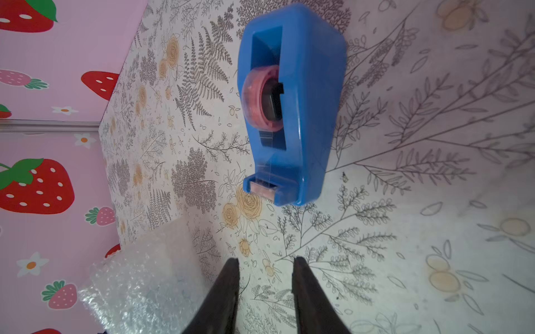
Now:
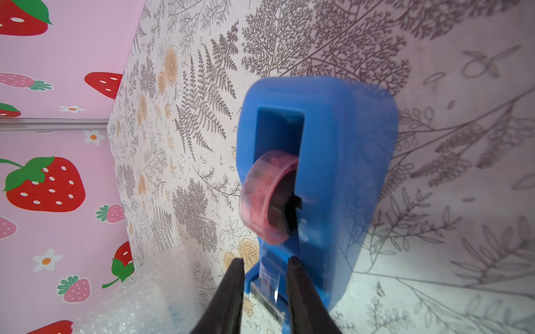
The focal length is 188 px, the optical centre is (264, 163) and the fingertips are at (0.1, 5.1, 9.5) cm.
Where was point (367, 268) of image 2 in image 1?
[335, 164]
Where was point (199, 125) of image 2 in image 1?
[199, 97]
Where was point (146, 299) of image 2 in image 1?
[154, 251]
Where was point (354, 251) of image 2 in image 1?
[325, 155]
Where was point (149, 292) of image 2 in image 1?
[156, 246]
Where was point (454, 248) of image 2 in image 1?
[385, 124]
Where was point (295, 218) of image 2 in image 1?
[280, 105]
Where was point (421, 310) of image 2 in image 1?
[371, 179]
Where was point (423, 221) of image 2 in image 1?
[366, 113]
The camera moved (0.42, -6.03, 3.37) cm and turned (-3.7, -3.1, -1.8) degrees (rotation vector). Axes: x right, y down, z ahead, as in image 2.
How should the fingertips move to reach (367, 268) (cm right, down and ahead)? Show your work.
Same point in image 1: (335, 164)
Lens distortion: small
Without the rotation = (335, 164) rotated by (3.7, 3.1, 1.8) degrees = (347, 154)
Parallax in y = 154 − 268 = -114 px
Pixels from centre = 154 − 163 = -9 px
Depth = (focal length × move down − pixels from centre × move ahead) / parallax = (188 × (-6.03) − (-9) × 3.37) / (-114) = (-1133.64 − (-30.33)) / (-114) = -1103.31 / (-114) = 9.7 cm
Right of the camera ≈ 5.3 cm
Down from the camera ≈ 5.0 cm
Offset = (right, down, depth) − fingertips = (5.3, 5.0, 9.7) − (0.1, 5.1, 9.5) = (5.2, -0.1, 0.2) cm
Would closing now pinch that exact spot? no
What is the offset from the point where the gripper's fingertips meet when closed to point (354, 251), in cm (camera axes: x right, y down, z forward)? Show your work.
Same point in image 1: (325, 155)
Lens distortion: small
Without the rotation = (325, 155) rotated by (3.7, 3.1, 1.8) degrees = (337, 145)
Parallax in y = 145 − 251 = -106 px
Pixels from centre = 145 − 163 = -18 px
Depth = (focal length × move down − pixels from centre × move ahead) / parallax = (188 × (-6.03) − (-18) × 3.37) / (-106) = (-1133.64 − (-60.66)) / (-106) = -1072.98 / (-106) = 10.1 cm
Right of the camera ≈ 4.8 cm
Down from the camera ≈ 4.4 cm
Offset = (right, down, depth) − fingertips = (4.8, 4.4, 10.1) − (0.1, 5.1, 9.5) = (4.7, -0.7, 0.6) cm
Would closing now pinch that exact spot? maybe
